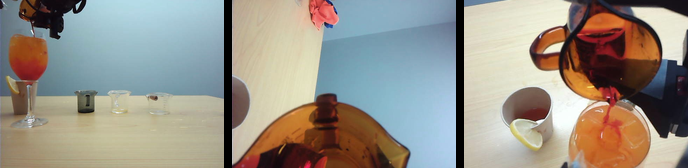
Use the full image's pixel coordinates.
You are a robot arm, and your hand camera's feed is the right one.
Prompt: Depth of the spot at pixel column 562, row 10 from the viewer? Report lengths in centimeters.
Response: 58.7 cm

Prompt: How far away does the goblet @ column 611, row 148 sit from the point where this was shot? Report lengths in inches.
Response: 6.2 in

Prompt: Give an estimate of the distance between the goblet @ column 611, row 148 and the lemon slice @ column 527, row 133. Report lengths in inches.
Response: 5.8 in

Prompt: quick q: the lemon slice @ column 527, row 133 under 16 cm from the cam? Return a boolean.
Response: false

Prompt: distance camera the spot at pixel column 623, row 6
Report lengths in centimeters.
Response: 10.1 cm

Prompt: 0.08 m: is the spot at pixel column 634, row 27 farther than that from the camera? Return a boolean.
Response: true

